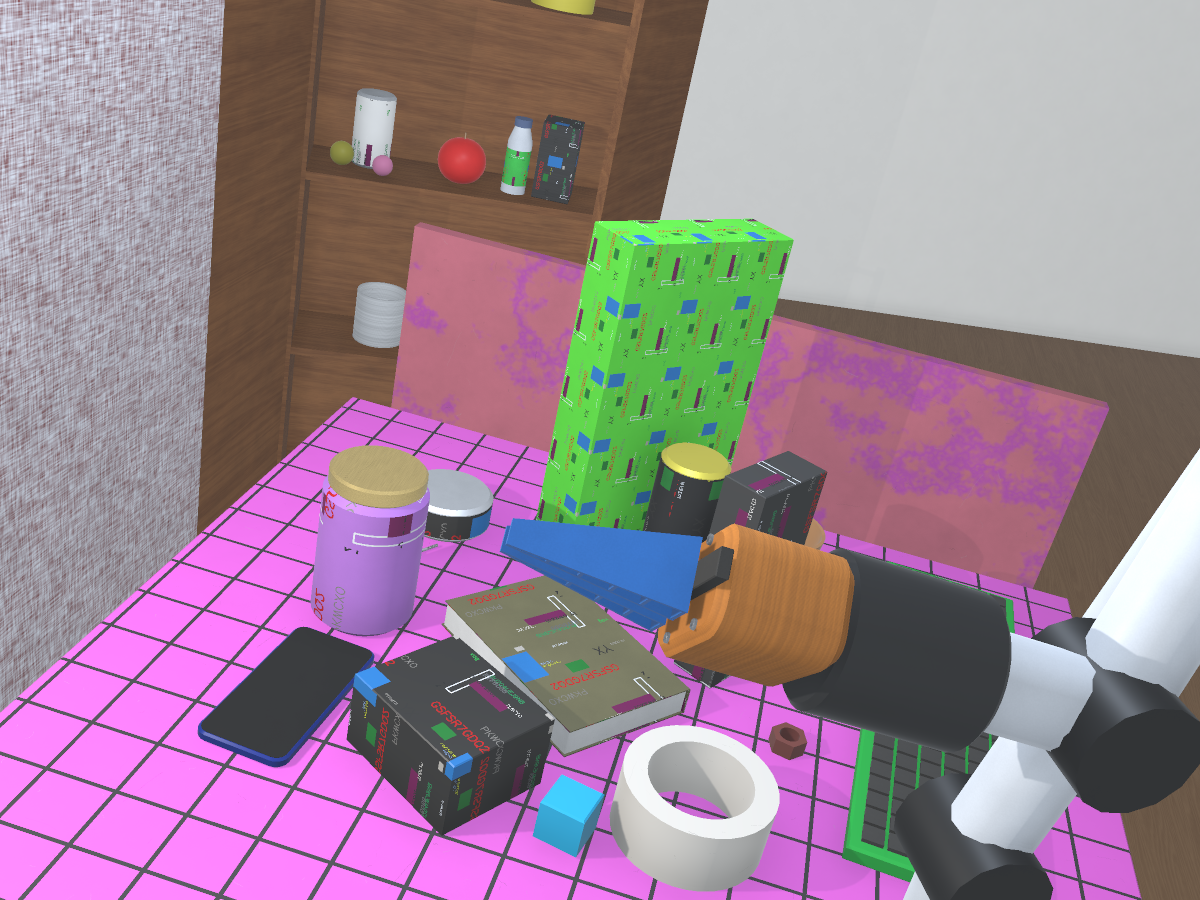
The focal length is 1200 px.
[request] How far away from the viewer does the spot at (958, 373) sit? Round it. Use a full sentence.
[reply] The distance between the lens and the spot at (958, 373) is 54 inches.
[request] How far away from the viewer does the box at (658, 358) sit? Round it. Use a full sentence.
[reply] The distance between the lens and the box at (658, 358) is 42 inches.
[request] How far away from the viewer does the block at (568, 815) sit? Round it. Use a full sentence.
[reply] The distance between the lens and the block at (568, 815) is 31 inches.
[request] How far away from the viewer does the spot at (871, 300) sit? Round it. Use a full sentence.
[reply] The distance between the lens and the spot at (871, 300) is 158 inches.
